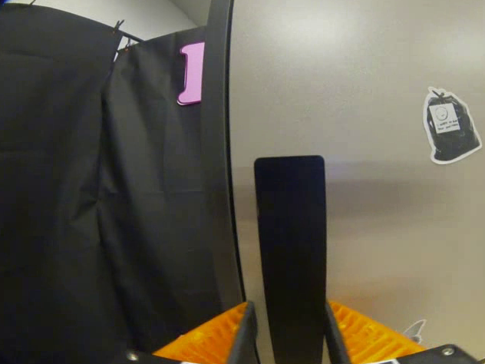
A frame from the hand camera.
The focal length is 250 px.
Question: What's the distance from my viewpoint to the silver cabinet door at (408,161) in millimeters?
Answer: 120 mm

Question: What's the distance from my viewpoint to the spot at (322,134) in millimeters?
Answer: 131 mm

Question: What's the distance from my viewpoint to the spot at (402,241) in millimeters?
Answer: 123 mm

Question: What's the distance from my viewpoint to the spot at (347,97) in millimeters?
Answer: 126 mm

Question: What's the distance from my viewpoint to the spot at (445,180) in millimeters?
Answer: 114 mm

